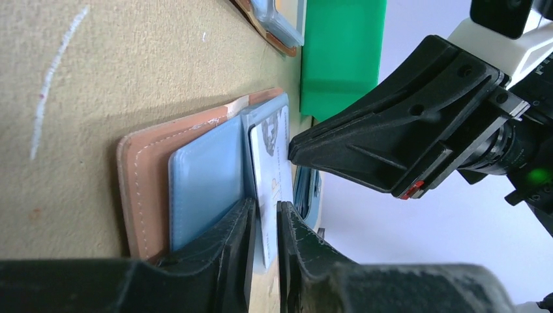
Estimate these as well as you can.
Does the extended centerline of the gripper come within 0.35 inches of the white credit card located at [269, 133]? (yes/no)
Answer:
No
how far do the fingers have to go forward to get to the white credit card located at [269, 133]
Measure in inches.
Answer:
1.3 inches
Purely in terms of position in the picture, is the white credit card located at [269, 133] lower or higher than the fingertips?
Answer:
Higher
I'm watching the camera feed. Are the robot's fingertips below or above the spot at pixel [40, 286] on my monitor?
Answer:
Above
